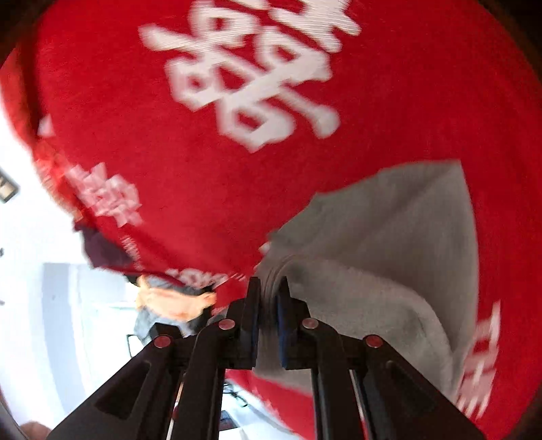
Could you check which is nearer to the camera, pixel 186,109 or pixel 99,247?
pixel 186,109
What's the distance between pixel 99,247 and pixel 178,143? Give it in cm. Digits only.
70.6
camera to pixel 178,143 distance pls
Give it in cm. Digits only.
25.2
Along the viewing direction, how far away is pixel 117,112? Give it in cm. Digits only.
20.3
